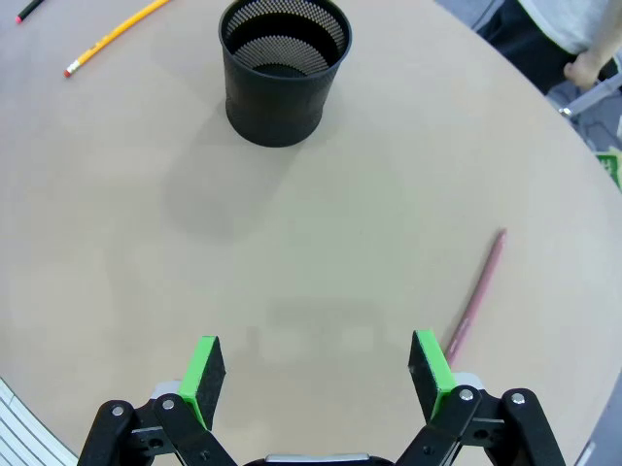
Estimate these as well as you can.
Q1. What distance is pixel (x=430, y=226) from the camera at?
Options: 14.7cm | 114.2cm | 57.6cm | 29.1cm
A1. 29.1cm

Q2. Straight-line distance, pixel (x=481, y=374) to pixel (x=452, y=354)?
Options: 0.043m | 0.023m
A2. 0.043m

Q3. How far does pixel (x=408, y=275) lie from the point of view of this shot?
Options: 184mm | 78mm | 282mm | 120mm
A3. 282mm

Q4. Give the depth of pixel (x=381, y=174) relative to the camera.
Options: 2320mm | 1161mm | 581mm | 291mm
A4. 291mm

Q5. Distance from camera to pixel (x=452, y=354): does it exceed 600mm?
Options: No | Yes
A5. No

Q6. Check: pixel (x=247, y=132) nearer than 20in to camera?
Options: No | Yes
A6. Yes

